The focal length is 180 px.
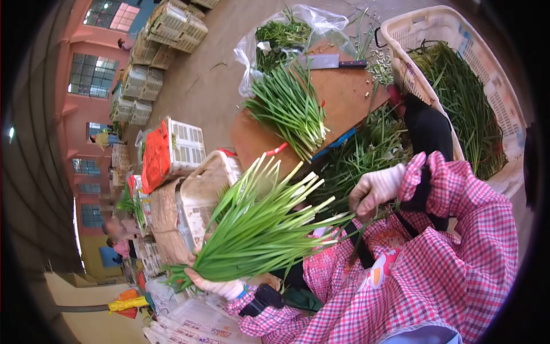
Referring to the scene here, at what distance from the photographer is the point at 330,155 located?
66.4 cm

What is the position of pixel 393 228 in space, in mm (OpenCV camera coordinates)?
(308, 149, 338)

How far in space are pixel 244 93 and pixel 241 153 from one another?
31.7cm

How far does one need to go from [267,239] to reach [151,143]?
141.2 centimetres

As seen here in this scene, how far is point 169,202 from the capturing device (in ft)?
3.529

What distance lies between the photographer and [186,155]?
1.225 m

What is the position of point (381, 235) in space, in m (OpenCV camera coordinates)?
(0.270, 0.162, 0.339)

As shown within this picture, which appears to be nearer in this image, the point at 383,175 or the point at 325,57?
the point at 383,175

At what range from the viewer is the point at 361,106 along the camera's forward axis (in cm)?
47.6

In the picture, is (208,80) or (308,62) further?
(208,80)

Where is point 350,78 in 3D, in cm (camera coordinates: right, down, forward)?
(27.3, -30.2, 49.1)

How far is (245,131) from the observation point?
75.4cm

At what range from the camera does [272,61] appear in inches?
30.47

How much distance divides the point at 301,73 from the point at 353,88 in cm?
21.0

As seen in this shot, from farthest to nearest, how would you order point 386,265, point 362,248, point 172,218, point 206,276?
point 172,218
point 362,248
point 206,276
point 386,265

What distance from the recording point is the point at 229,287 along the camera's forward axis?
29.9 centimetres

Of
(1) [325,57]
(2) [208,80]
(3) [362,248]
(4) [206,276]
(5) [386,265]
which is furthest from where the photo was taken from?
(2) [208,80]

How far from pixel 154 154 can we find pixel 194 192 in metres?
0.589

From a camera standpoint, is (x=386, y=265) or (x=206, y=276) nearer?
(x=386, y=265)

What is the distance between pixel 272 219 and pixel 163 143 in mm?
1080

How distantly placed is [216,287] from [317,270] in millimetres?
269

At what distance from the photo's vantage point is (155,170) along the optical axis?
1195 millimetres

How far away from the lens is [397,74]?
19.93 inches
